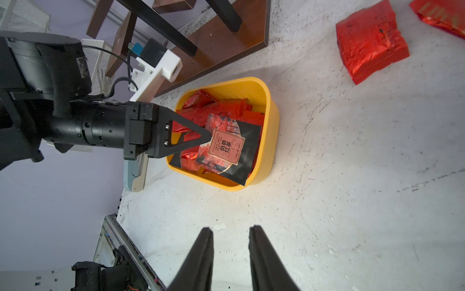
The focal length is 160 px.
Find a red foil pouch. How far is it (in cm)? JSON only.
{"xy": [372, 44], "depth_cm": 19.2}
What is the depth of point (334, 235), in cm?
19.9
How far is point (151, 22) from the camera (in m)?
0.373
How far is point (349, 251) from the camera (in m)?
0.187
